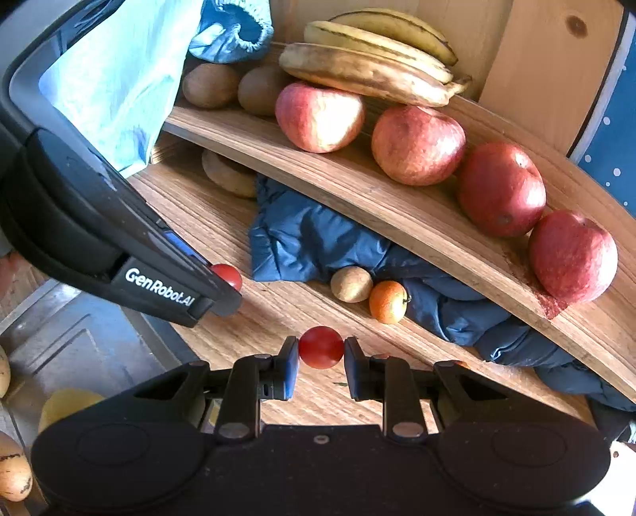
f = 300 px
Query: Which direction, right or left from the camera's perspective, does the small round brown fruit at (210, 86) travel if someone pushes it directly toward the yellowish fruit at (352, 283)?
Result: right
Query: Does nudging the yellowish fruit at (352, 283) toward the left edge of the picture mean closing in on the small round brown fruit at (210, 86) sideways?
Result: yes
